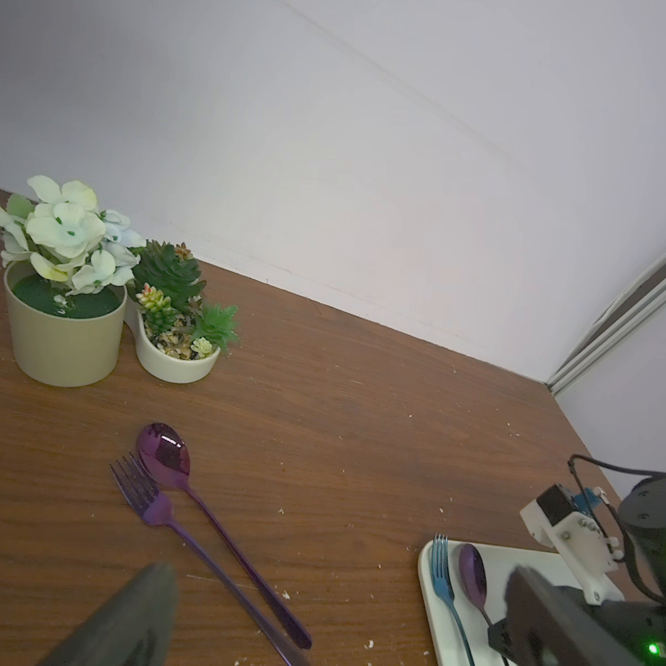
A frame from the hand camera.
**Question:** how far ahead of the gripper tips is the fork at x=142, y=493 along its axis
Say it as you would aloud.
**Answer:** one hundred sixty-five millimetres

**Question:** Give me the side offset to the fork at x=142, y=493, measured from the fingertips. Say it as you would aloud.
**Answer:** one hundred sixty millimetres left

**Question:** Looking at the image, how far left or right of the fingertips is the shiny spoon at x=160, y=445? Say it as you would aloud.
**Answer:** one hundred fifty-two millimetres left

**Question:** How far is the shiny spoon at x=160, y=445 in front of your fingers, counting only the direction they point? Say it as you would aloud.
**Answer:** one hundred ninety-three millimetres

